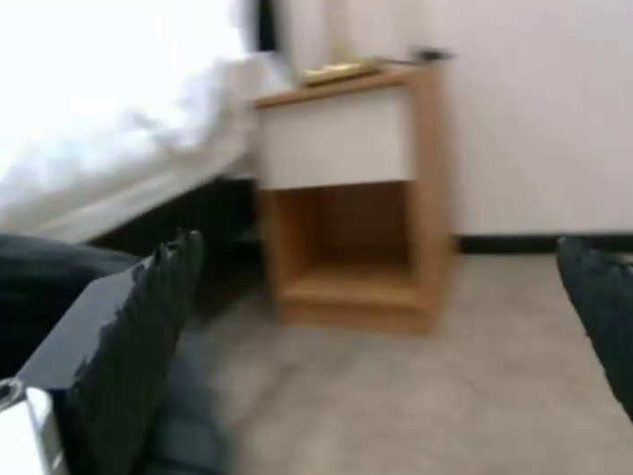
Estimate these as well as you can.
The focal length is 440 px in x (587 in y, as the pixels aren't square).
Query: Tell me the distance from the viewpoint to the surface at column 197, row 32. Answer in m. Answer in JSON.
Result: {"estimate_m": 1.138}
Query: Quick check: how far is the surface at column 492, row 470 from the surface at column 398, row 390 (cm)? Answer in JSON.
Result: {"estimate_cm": 23.0}
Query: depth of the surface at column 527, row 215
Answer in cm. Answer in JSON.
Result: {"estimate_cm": 116.6}
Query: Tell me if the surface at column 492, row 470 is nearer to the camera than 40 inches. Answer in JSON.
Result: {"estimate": true}
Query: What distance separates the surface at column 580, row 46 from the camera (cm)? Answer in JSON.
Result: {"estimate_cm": 102.9}
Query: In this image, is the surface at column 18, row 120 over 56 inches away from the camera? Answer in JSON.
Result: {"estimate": false}
